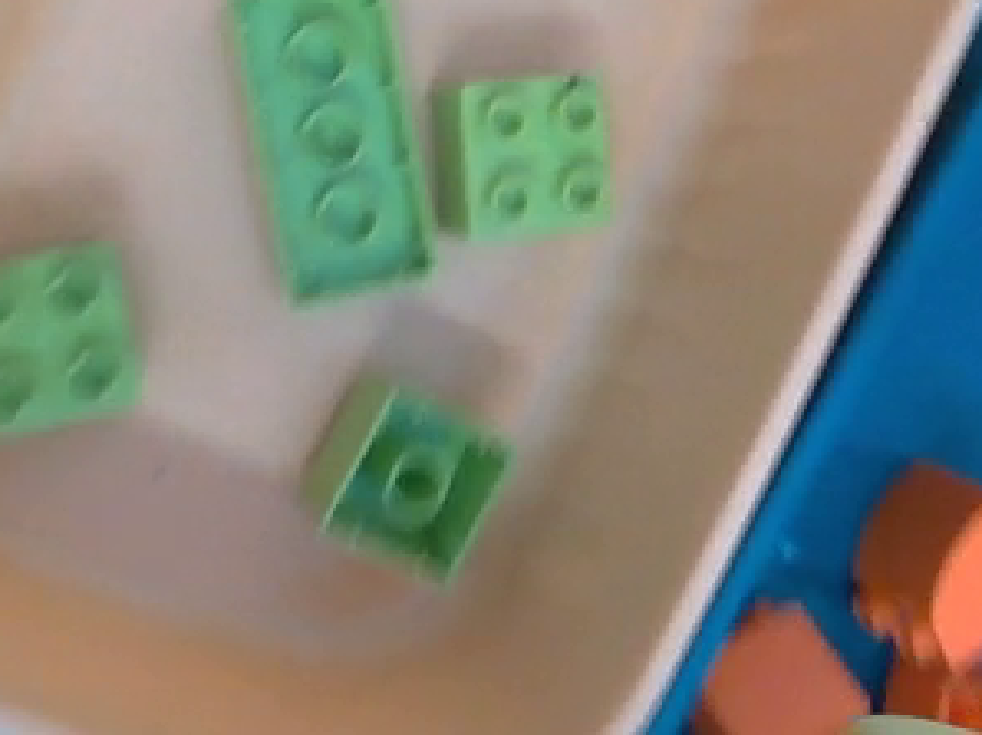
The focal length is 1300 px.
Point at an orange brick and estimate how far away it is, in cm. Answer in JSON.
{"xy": [785, 697], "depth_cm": 29.0}
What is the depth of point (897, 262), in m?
0.240
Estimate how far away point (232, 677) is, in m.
0.262
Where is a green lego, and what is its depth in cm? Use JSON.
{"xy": [314, 37], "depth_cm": 25.8}
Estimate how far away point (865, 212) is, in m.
0.236
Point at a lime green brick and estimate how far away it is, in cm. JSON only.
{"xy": [522, 143], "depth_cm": 26.3}
